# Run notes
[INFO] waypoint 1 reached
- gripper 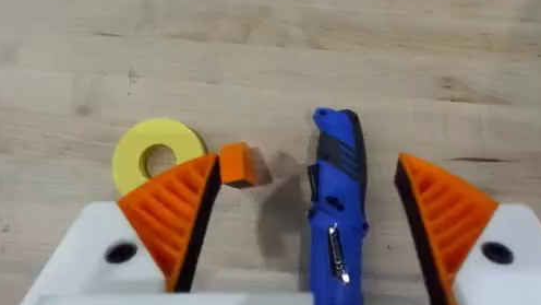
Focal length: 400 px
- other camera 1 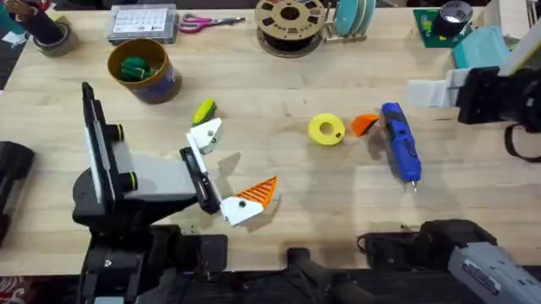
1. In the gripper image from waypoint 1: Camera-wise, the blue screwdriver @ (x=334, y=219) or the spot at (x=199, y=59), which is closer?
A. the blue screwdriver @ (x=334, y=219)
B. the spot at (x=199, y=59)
A.
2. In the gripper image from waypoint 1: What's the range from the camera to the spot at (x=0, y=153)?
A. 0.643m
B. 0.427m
B.
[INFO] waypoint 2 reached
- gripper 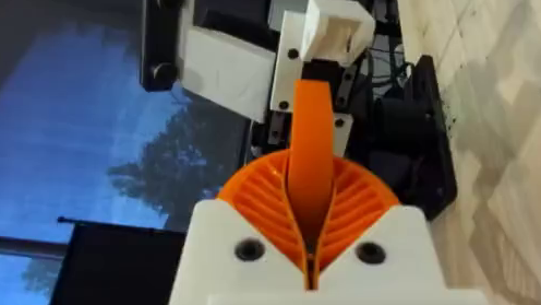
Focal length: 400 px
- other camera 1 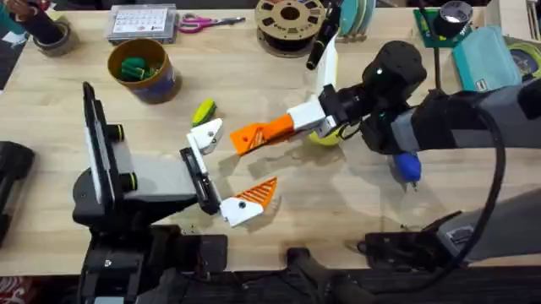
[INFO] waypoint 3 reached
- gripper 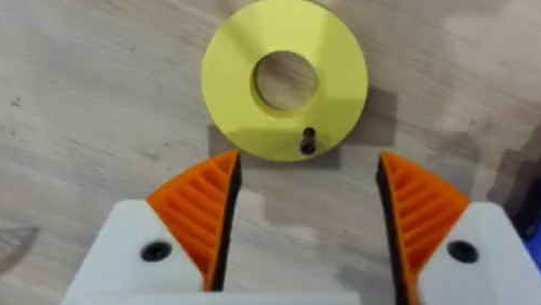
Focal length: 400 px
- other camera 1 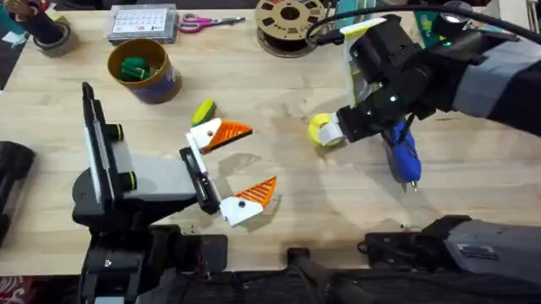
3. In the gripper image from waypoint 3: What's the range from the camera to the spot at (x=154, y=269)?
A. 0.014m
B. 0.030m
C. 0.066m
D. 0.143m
D.
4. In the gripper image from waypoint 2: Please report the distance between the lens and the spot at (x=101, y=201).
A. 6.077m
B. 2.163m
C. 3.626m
B.
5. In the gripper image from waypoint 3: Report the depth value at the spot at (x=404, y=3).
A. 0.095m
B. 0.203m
B.
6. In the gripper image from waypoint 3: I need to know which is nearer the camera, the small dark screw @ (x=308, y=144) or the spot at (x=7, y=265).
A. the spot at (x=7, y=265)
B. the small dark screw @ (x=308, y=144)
B.
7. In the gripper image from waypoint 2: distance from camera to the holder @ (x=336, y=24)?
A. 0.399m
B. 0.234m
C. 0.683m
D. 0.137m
B.
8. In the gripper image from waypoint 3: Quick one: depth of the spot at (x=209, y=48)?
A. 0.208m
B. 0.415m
A.
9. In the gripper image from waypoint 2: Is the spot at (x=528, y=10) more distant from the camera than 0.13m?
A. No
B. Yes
B.
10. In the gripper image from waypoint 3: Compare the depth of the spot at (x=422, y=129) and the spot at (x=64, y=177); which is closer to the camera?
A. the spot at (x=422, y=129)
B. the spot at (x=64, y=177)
A.
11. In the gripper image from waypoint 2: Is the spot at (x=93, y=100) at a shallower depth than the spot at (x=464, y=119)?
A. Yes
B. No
B.
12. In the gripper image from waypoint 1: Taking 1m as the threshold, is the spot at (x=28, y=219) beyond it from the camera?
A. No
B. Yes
A.
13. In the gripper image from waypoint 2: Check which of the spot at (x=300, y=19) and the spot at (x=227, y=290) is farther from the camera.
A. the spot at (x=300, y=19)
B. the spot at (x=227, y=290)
A.
